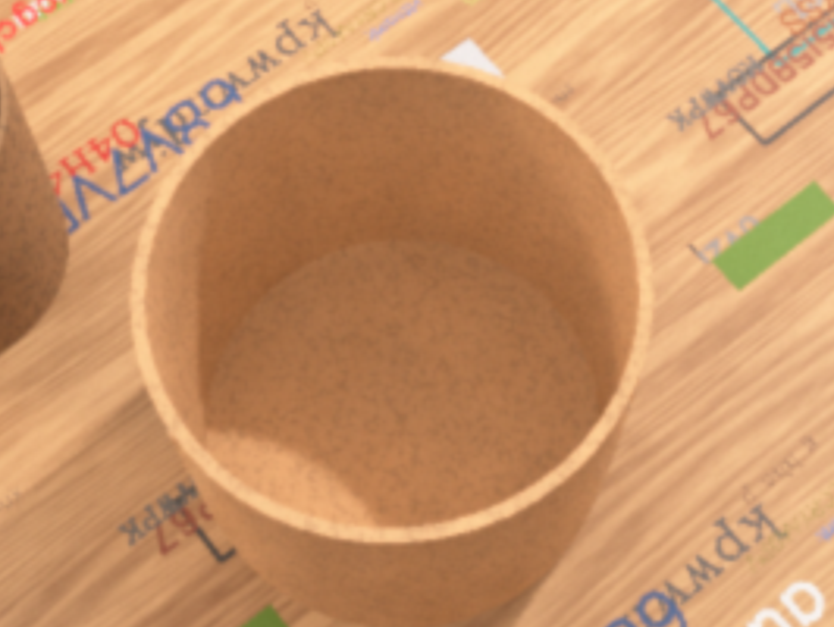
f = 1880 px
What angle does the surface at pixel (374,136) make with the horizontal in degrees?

89

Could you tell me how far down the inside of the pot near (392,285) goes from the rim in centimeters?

12

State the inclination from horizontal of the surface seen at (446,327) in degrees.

0

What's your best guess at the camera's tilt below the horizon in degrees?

69

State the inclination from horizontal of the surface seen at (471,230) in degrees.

88

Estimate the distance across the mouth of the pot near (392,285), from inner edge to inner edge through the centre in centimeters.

13

